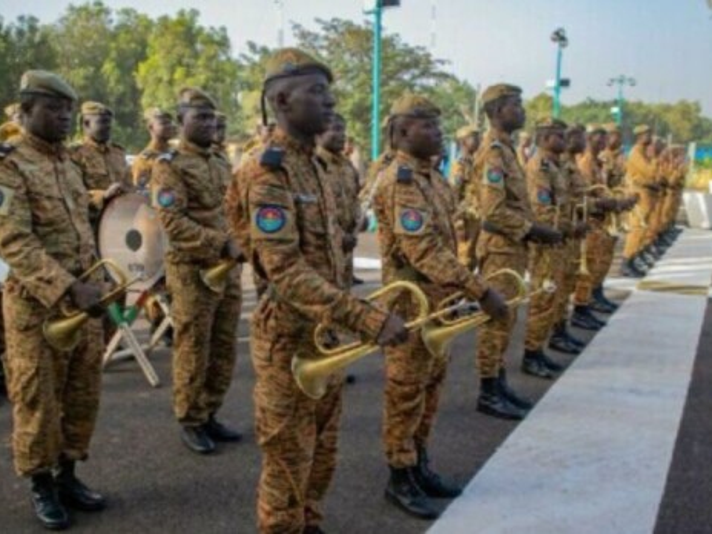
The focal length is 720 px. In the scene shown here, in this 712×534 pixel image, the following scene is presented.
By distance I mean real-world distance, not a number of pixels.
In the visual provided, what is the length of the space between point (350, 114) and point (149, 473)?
123 feet

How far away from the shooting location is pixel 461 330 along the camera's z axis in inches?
131

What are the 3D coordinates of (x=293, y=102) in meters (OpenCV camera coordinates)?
(-0.24, -0.64, 2.77)

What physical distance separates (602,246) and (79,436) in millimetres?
6636

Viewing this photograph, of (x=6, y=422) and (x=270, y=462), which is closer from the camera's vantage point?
(x=270, y=462)

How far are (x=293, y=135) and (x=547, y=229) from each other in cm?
295

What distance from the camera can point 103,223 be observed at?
16.7 ft

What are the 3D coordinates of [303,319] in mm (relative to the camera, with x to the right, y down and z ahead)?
(-211, 211, 2856)

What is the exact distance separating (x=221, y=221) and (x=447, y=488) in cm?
214

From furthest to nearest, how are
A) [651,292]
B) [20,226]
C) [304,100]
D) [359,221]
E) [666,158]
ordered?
[666,158] → [651,292] → [359,221] → [20,226] → [304,100]

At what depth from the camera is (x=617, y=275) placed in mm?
11489

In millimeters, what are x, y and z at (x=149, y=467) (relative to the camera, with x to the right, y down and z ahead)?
(-1230, 1193, 4246)

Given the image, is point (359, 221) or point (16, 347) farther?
point (359, 221)

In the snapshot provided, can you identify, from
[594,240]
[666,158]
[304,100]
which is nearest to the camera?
[304,100]

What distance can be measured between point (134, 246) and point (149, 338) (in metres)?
2.37

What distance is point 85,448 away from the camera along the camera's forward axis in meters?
3.74

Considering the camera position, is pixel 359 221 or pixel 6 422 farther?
pixel 359 221

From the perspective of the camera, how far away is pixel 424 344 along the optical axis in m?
3.50

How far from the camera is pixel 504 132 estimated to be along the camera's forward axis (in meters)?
5.56

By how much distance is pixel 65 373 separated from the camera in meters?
3.56

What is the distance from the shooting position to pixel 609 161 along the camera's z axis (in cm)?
1101

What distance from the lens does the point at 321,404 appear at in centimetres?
300

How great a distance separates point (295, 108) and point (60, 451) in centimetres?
219
